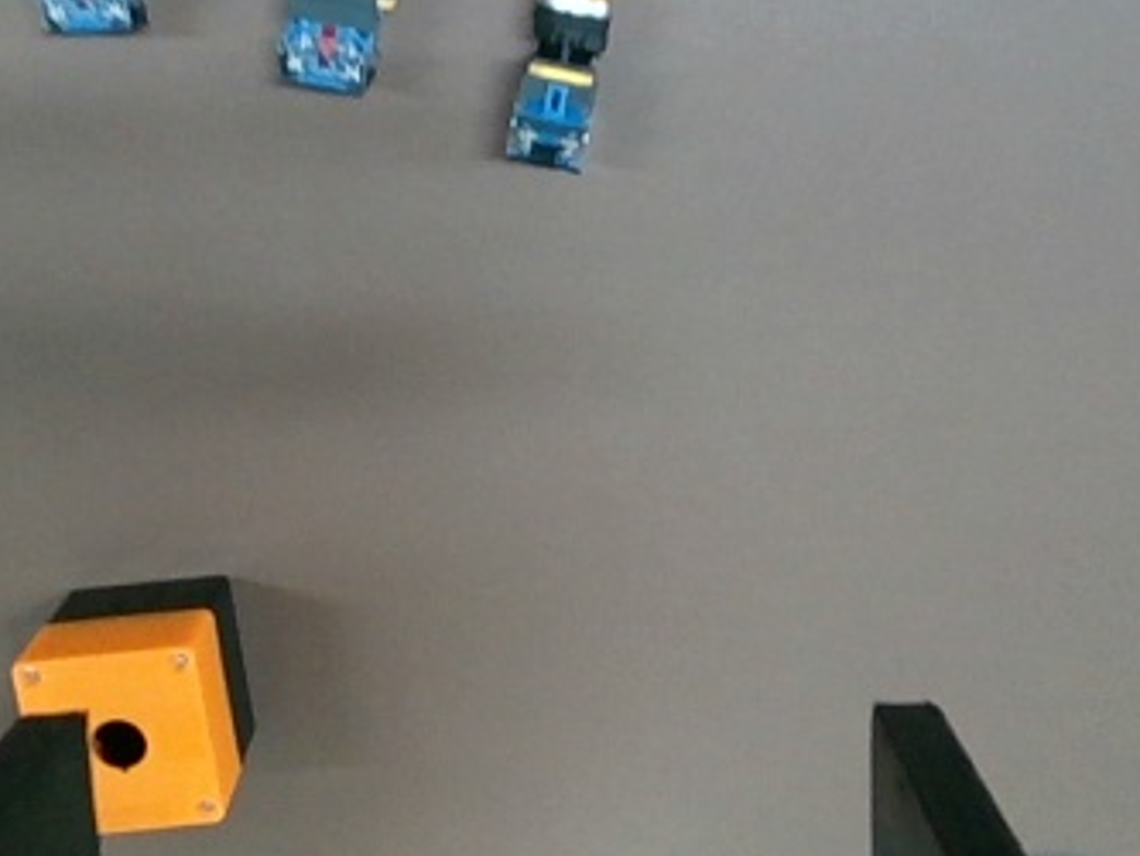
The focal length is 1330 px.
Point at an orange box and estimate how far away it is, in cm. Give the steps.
Location: (131, 655)
Edge pixels: (117, 586), (147, 827)
Size in pixels = √((147 - 117)² + (827 - 586)²) = 243 px
Physical size ≈ 9.8 cm
Distance = focal length × physical size / size in pixels = 1330 × 9.8 / 243 = 53.6 cm
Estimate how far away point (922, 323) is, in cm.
55.7
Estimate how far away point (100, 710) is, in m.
0.518
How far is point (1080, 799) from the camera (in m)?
0.605
